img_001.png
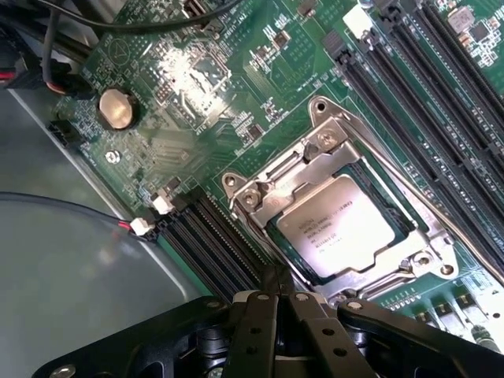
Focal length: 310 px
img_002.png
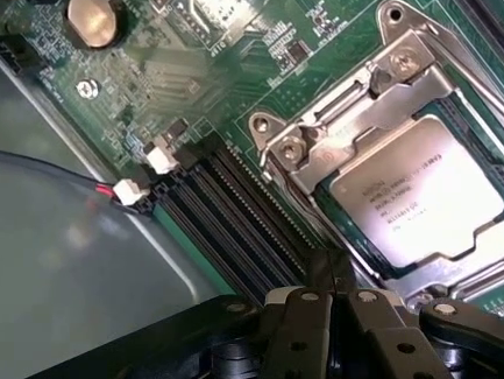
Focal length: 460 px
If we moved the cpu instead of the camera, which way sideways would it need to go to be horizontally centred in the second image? left
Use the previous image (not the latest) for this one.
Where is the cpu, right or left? right
